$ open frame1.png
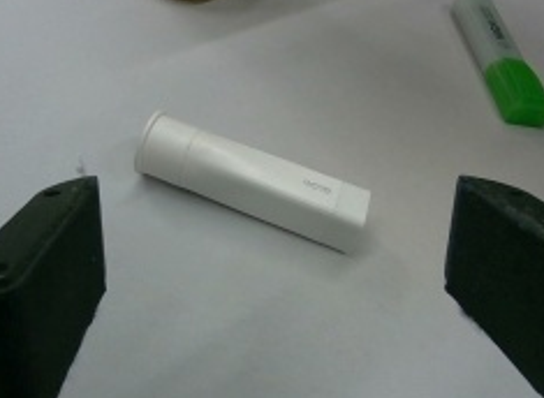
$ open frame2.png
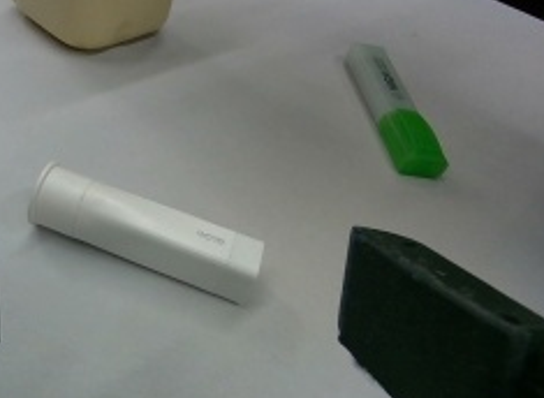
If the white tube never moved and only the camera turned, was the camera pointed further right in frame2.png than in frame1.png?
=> yes
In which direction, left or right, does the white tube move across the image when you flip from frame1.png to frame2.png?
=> left
